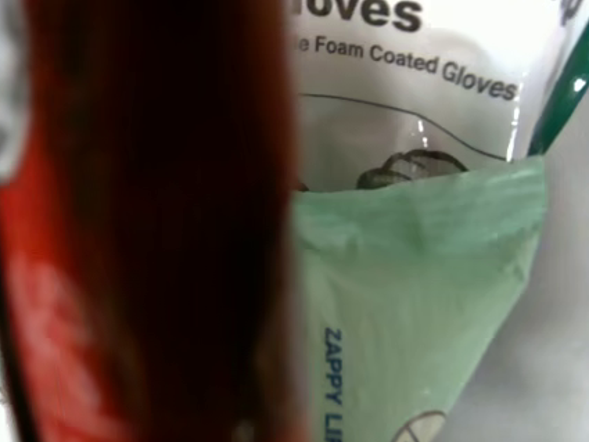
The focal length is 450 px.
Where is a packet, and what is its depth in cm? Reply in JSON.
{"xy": [445, 67], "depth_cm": 8.1}
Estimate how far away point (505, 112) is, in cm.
8.3
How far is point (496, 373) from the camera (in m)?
0.105
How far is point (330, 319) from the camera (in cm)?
7.1
